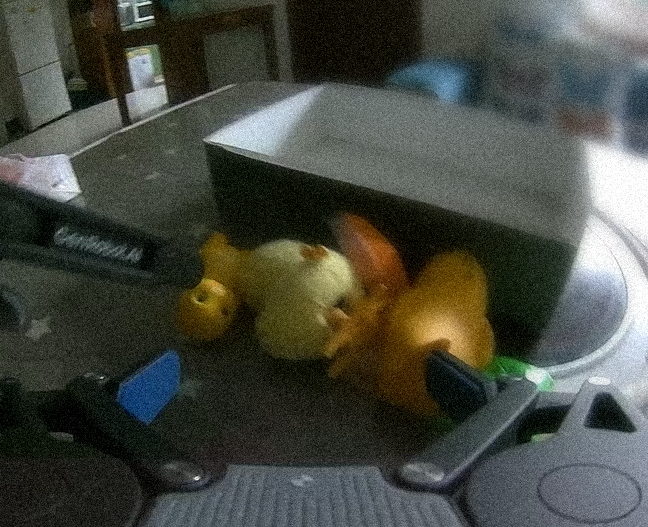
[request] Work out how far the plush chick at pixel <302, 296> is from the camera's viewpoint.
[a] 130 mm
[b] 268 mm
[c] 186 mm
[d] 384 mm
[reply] c
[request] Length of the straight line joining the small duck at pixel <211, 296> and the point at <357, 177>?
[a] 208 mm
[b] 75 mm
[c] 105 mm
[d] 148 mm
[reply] a
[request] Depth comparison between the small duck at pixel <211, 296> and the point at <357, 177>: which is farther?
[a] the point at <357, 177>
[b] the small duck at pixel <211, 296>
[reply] a
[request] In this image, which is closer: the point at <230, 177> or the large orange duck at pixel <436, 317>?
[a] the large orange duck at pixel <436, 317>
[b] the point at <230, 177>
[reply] a
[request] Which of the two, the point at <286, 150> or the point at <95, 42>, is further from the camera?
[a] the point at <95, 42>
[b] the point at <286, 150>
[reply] a
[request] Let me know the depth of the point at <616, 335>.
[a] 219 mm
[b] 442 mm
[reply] a
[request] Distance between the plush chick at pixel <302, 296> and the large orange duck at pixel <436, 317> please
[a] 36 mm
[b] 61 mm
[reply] b
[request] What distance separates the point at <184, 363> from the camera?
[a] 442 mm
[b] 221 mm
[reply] b
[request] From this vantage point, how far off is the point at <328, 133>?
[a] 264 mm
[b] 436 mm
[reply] b
